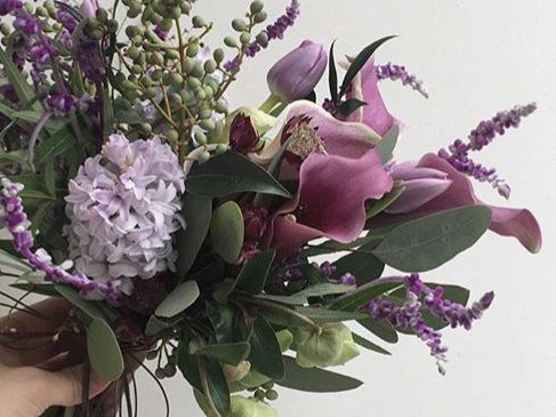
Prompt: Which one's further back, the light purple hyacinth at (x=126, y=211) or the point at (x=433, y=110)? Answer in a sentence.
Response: Between the light purple hyacinth at (x=126, y=211) and the point at (x=433, y=110), the one lying at greater depth is the point at (x=433, y=110).

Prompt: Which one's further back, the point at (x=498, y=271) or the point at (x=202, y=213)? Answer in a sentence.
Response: Between the point at (x=498, y=271) and the point at (x=202, y=213), the one lying at greater depth is the point at (x=498, y=271).

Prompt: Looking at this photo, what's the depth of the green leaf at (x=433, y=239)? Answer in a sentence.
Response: From where the picture was taken, the green leaf at (x=433, y=239) is about 0.812 m away.

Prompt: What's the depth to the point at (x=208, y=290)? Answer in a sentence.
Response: From where the picture was taken, the point at (x=208, y=290) is about 0.874 m away.

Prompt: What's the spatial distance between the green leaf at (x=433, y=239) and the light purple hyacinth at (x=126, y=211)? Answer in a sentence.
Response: In the real scene, the green leaf at (x=433, y=239) and the light purple hyacinth at (x=126, y=211) are separated by 0.196 m, point to point.

